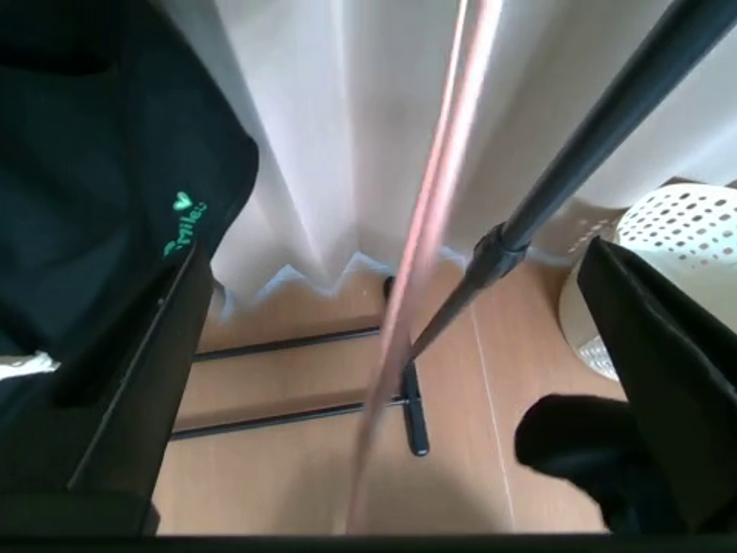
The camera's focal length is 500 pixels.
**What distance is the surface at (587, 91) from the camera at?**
Approx. 57.9 cm

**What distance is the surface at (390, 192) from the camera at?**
Approx. 78.1 cm

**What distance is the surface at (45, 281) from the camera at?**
Approx. 29.5 cm

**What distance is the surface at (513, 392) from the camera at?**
Approx. 113.0 cm

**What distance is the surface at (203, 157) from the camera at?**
Approx. 49.0 cm

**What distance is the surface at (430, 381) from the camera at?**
Approx. 113.1 cm

